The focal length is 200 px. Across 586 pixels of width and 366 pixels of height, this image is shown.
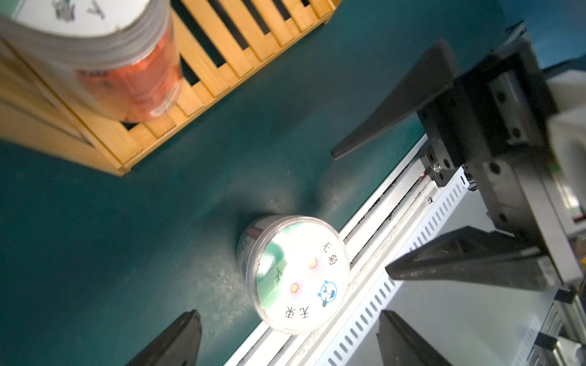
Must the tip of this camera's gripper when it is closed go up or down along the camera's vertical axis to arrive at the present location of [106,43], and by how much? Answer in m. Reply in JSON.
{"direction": "up", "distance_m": 0.118}

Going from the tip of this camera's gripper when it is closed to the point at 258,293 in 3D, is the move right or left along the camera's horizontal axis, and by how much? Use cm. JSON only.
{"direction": "left", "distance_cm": 2.1}

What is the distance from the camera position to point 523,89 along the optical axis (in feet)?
0.380

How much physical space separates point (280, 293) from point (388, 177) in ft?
0.739

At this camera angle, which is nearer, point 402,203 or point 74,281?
point 74,281

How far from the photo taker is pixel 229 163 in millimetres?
215

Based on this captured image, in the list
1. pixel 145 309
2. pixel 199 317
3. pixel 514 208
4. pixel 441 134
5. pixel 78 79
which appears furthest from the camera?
pixel 145 309

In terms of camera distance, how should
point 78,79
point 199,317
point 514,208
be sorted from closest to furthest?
point 199,317, point 78,79, point 514,208

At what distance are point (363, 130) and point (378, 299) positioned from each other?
230mm

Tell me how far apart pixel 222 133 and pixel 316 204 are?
13.0cm

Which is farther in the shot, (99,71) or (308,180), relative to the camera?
(308,180)

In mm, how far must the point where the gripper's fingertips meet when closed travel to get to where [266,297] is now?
55

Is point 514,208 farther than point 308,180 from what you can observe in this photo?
No

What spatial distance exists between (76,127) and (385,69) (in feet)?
1.135

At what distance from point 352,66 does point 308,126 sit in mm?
102

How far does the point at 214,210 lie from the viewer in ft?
0.689

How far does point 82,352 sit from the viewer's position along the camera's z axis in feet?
0.568

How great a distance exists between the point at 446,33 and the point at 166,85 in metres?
0.430

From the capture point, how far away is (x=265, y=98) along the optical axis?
8.97 inches

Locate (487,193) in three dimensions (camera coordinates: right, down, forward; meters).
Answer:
(0.147, -0.004, 0.151)

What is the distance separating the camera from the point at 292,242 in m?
0.152

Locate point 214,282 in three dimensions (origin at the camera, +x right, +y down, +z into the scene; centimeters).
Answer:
(-7.6, 8.0, 21.0)

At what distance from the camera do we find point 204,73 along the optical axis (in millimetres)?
190

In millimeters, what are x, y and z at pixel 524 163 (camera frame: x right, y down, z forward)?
(141, -21, 123)

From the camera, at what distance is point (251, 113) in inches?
8.75

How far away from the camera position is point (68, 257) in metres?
0.170

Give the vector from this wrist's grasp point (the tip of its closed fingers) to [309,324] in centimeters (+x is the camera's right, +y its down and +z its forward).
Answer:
(1.6, 3.9, 6.2)
